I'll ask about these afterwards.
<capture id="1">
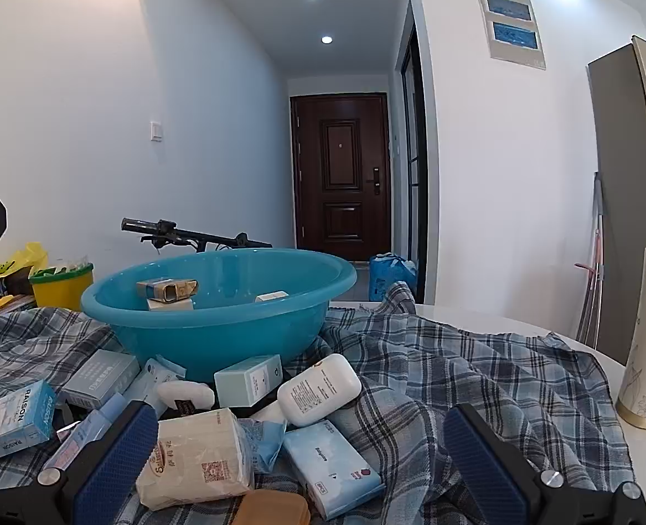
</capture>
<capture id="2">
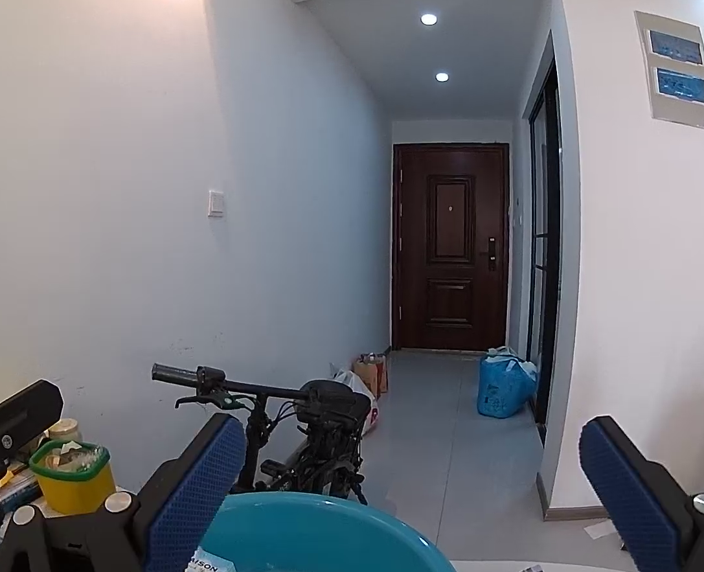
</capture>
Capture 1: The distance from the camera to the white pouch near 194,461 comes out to 0.17 m.
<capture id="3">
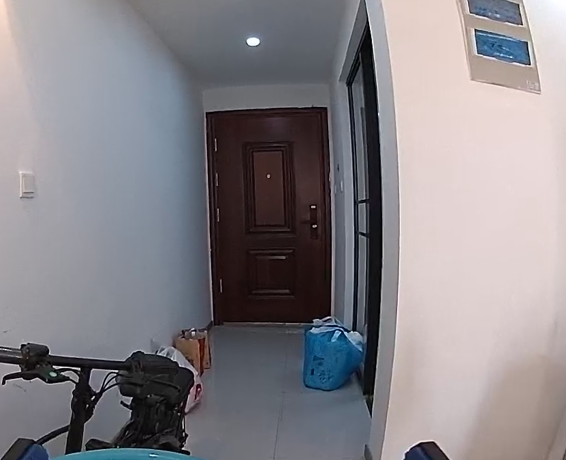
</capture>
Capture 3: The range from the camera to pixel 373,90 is 2.45 m.
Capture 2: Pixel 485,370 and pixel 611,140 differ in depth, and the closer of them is pixel 611,140.
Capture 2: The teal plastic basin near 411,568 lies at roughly 0.31 m from the camera.
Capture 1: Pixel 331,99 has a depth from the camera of 3.98 m.
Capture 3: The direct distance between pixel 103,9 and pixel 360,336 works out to 2.52 m.
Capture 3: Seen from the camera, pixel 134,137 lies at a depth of 2.27 m.
